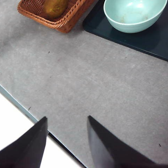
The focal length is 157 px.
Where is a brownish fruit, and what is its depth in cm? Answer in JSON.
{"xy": [54, 7], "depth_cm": 42.3}
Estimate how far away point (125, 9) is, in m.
0.38
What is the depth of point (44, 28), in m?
0.47
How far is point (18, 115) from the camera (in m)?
0.38
